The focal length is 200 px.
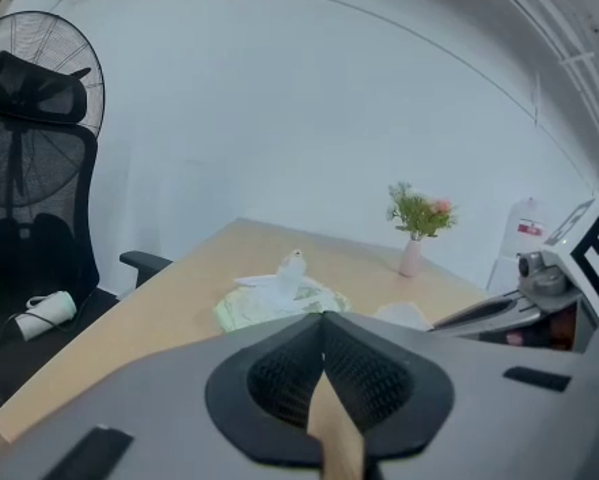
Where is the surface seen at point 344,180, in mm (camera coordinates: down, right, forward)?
(-300, 223, 979)

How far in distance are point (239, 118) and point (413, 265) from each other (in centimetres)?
98.5

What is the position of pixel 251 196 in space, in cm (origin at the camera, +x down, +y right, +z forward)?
(-20.8, -23.2, 97.2)

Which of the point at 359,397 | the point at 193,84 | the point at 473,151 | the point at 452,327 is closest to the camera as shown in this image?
the point at 359,397

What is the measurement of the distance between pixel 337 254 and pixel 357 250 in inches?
6.84

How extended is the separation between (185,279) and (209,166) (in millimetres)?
760

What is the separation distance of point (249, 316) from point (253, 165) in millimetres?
857

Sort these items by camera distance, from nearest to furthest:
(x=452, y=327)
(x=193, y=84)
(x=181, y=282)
1. (x=452, y=327)
2. (x=181, y=282)
3. (x=193, y=84)

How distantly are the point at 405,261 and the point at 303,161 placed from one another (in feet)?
2.135

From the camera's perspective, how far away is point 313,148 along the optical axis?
3.061 feet

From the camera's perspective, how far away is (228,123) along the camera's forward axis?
34.64 inches

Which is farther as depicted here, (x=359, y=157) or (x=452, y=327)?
(x=359, y=157)

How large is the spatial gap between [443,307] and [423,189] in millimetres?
827

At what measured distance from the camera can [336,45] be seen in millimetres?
799

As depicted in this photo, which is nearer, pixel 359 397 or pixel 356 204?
pixel 359 397

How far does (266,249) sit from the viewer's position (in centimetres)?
60.9

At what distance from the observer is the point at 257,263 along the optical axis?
49.1 cm

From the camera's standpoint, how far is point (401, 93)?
2.884 feet

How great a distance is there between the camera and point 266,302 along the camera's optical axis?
23.1 centimetres

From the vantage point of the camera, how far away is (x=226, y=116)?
87.0cm

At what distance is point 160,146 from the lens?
88.3 cm

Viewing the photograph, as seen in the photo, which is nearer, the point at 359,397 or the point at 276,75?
the point at 359,397

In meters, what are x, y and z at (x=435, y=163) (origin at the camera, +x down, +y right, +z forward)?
(-0.435, 0.789, 0.987)
